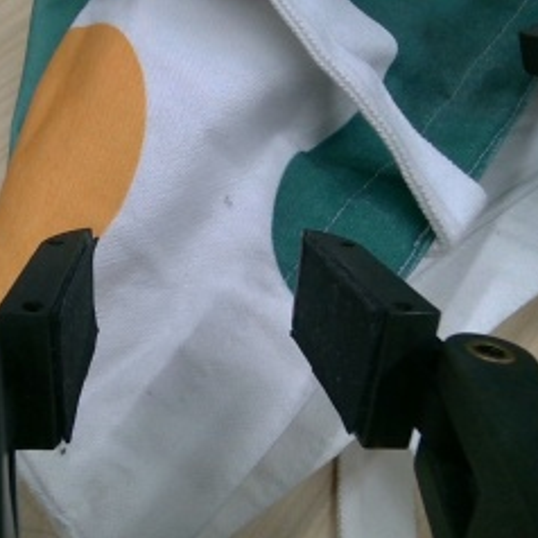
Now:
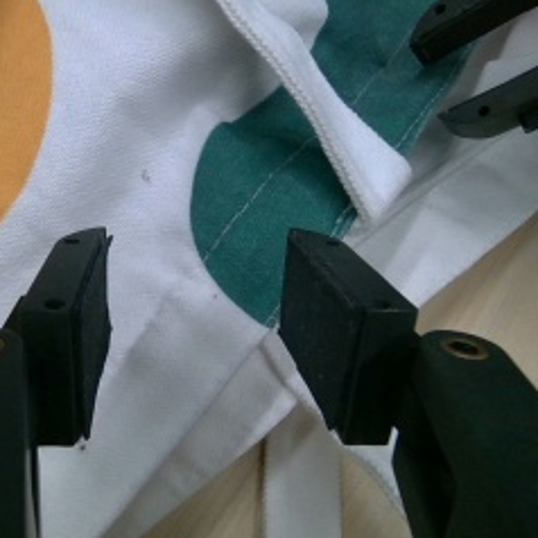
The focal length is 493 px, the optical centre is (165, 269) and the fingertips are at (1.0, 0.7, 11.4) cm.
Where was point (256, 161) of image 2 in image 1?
[334, 188]
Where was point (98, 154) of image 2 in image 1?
[187, 181]
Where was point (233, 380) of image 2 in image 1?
[316, 393]
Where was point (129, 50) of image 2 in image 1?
[217, 87]
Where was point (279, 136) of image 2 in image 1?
[352, 165]
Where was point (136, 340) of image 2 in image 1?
[224, 352]
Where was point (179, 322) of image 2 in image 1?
[263, 336]
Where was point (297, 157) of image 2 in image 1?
[371, 183]
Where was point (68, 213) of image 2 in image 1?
[159, 234]
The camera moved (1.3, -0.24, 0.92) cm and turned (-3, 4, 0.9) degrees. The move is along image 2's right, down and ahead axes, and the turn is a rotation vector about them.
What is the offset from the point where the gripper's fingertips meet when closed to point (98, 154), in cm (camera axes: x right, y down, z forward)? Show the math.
In image 1: (187, 181)
Lens distortion: small
Corrected for the turn = (187, 181) rotated by (3, -4, -0.9) degrees = (151, 154)
Shift in x = 151 - 98 = 53 px
Pixels from centre = 151 - 165 = -14 px
Depth = (focal length × move right - pixels from centre × move ahead) / shift = (493 × 1.3 - (-14) × 0.92) / 53 = (640.9 - (-12.88)) / 53 = 653.78 / 53 = 12.3 cm
Right of the camera = (x - centre x) × depth / focal length = (98 - 165) × 12.3 / 493 = -1.7 cm
Down from the camera = (y - centre y) × depth / focal length = (154 - 269) × 12.3 / 493 = -2.9 cm
Offset = (right, down, depth) - fingertips = (-1.7, -2.9, 12.3) - (1.0, 0.7, 11.4) = (-2.7, -3.6, 0.9) cm
Would the fingertips close on that exact spot? no
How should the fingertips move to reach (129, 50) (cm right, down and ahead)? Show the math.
In image 1: (217, 87)
Lens distortion: small
Corrected for the turn = (217, 87) rotated by (3, -4, -0.9) degrees = (180, 57)
Shift in x = 180 - 129 = 51 px
Pixels from centre = 180 - 165 = 15 px
Depth = (focal length × move right - pixels from centre × move ahead) / shift = (493 × 1.3 - 15 × 0.92) / 51 = (640.9 - 13.8) / 51 = 627.1 / 51 = 12.3 cm
Right of the camera = (x - centre x) × depth / focal length = (129 - 165) × 12.3 / 493 = -0.9 cm
Down from the camera = (y - centre y) × depth / focal length = (50 - 269) × 12.3 / 493 = -5.5 cm
Offset = (right, down, depth) - fingertips = (-0.9, -5.5, 12.3) - (1.0, 0.7, 11.4) = (-1.9, -6.2, 0.9) cm
Would the fingertips close on that exact spot? no
